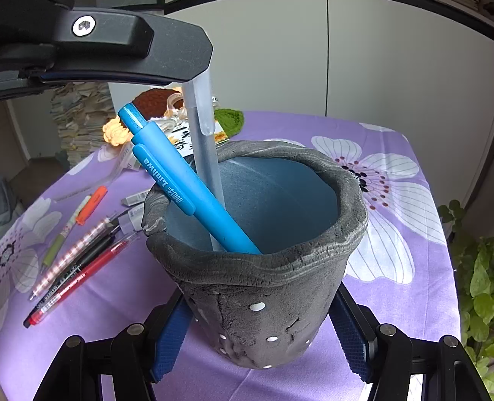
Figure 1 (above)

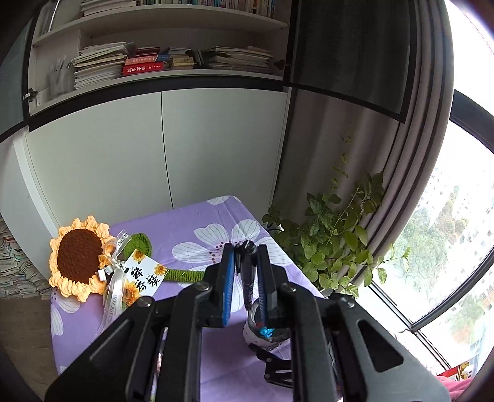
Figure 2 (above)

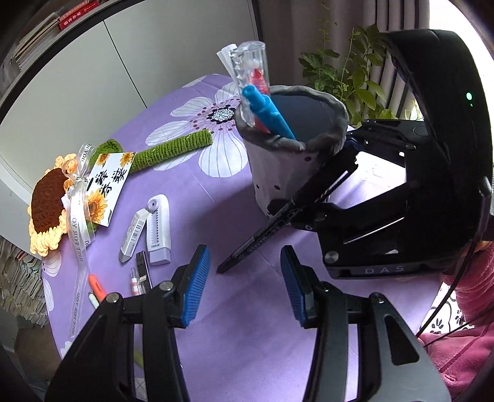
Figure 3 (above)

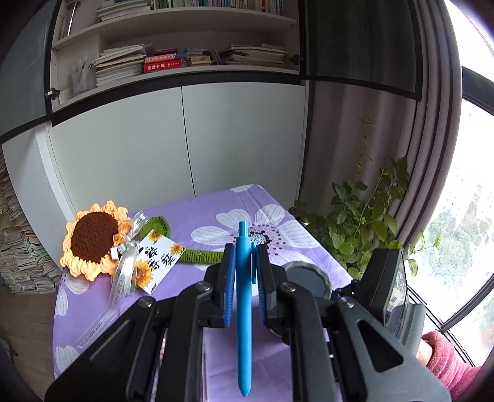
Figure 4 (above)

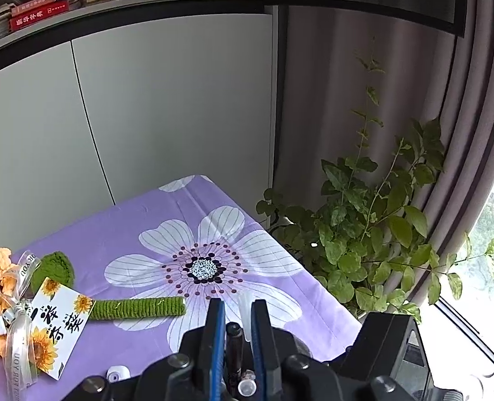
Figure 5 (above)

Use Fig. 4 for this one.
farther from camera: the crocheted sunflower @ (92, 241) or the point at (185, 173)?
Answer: Of the crocheted sunflower @ (92, 241) and the point at (185, 173), the more remote from the camera is the point at (185, 173).
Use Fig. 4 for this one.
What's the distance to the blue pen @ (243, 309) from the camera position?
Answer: The blue pen @ (243, 309) lies at roughly 112 mm from the camera.
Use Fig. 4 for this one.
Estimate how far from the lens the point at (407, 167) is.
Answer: Looking through the camera, the point at (407, 167) is about 484 mm away.
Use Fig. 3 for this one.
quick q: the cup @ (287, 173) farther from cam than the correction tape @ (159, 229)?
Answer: no
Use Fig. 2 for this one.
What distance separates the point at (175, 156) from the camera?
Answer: From where the picture was taken, the point at (175, 156) is about 641 mm away.
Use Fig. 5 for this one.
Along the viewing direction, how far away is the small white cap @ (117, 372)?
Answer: The depth of the small white cap @ (117, 372) is 220 mm.
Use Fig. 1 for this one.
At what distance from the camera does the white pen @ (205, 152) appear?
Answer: The z-distance from the camera to the white pen @ (205, 152) is 82 mm.
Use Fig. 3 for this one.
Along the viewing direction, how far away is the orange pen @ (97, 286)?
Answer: The camera is separated from the orange pen @ (97, 286) by 154 mm.
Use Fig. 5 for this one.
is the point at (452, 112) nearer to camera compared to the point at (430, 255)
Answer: yes
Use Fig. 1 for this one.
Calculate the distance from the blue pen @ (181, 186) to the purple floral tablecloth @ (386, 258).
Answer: The vector from the blue pen @ (181, 186) to the purple floral tablecloth @ (386, 258) has a length of 164 mm.
